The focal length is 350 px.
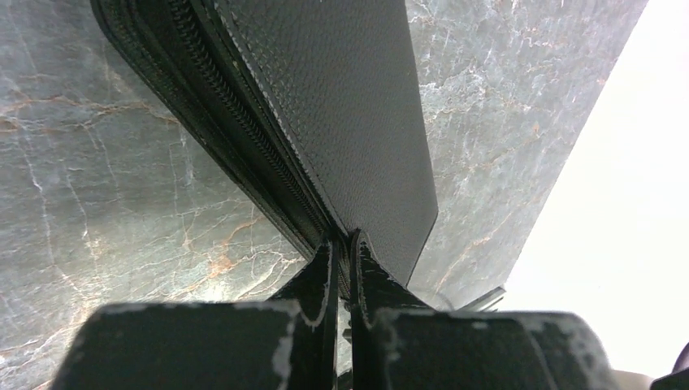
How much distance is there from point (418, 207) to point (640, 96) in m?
0.57

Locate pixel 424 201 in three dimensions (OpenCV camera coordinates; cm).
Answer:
(5.7, 0.4, 27.2)

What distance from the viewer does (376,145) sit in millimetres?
182

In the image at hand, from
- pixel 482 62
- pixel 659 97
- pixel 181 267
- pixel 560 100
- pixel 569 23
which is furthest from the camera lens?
pixel 659 97

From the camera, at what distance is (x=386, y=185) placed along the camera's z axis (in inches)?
7.90

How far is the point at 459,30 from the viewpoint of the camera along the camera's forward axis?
0.729 feet

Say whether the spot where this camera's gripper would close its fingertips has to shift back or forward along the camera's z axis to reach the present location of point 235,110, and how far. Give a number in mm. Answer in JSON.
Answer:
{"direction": "back", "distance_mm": 40}

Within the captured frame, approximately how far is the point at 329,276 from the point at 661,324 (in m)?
0.71

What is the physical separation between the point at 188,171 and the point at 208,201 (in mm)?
17

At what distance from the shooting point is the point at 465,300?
0.51m

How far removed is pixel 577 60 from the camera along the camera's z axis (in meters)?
0.42

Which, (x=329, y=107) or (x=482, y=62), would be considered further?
(x=482, y=62)

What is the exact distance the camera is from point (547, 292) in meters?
0.67

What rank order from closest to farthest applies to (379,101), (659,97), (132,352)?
(132,352) < (379,101) < (659,97)

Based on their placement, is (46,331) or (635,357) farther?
(635,357)

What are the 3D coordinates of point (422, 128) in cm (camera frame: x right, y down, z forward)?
(4.9, -4.6, 23.6)

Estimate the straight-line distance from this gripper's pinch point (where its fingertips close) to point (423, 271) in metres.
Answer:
0.22

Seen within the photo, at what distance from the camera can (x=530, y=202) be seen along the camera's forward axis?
0.55m

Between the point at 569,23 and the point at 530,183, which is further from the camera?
the point at 530,183

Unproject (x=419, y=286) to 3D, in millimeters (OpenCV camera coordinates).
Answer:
(70, 91, 357)

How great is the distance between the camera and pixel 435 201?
11.76 inches

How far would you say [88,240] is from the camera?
0.393 feet

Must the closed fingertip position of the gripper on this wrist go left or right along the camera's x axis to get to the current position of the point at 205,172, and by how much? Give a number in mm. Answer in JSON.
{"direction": "left", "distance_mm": 56}

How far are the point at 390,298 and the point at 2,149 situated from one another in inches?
4.36

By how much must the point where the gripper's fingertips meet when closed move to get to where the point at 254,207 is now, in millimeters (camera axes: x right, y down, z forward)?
(-43, -13, 16)

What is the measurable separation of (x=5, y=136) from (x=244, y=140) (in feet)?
0.20

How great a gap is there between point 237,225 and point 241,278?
0.03 metres
